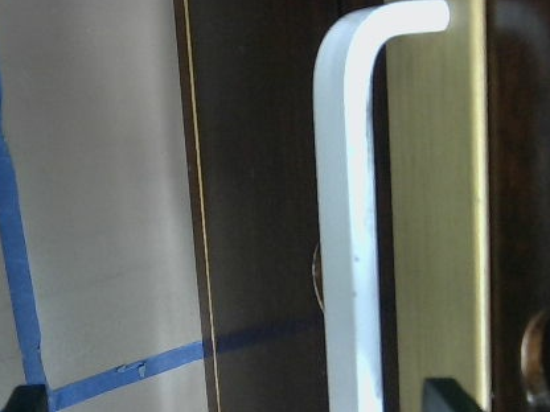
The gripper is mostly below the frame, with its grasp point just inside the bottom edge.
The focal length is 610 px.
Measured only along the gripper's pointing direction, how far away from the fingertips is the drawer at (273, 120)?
74 millimeters
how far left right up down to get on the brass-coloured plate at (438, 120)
Right by 51 millimeters; up by 72 millimeters
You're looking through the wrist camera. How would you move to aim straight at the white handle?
Right by 28 millimeters; up by 40 millimeters
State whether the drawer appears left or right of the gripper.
Right
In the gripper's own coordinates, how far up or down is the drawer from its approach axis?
Up by 70 millimeters
